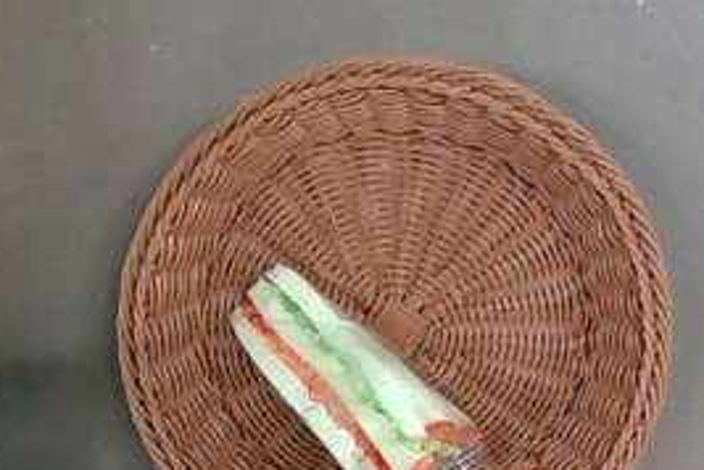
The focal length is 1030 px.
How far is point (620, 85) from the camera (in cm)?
56.7
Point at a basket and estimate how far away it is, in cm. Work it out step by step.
Position in the image: (533, 231)
Opposite edges: (117, 328), (673, 328)
Size in pixels = 673 - 117 = 556 px
Actual size ≈ 29.4 cm
Distance = focal length · actual size / size in pixels = 1030 · 29.4 / 556 = 54.5 cm
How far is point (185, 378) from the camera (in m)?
0.576
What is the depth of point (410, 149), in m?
0.560
